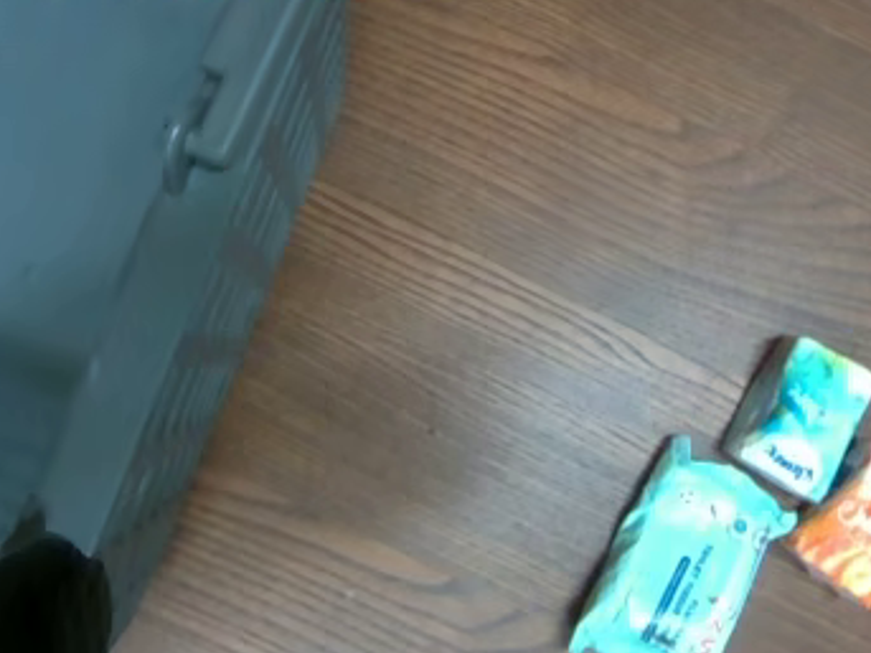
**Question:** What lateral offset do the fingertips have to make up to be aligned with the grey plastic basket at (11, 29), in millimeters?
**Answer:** left 250

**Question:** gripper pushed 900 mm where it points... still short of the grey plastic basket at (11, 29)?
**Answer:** no

